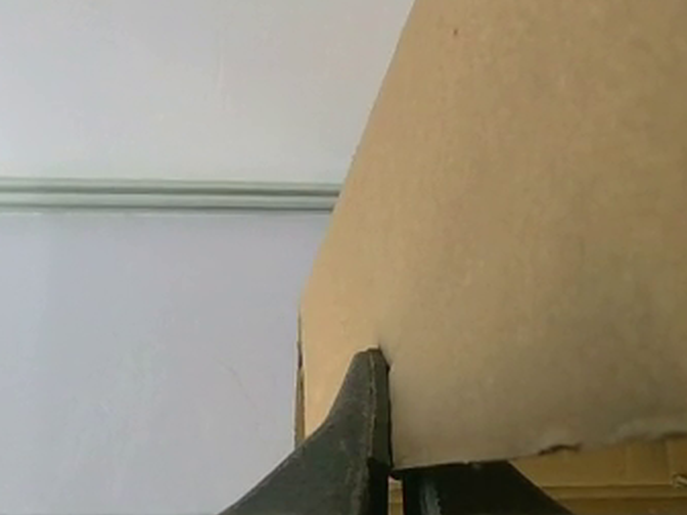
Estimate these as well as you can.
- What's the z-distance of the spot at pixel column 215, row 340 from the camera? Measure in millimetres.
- approx. 939 millimetres
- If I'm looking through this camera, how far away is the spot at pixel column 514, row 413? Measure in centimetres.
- approx. 9.2 centimetres
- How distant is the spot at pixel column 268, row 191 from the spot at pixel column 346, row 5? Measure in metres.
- approx. 0.319 metres
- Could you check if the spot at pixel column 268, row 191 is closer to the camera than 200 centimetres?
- yes
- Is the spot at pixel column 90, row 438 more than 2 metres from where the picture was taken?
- no
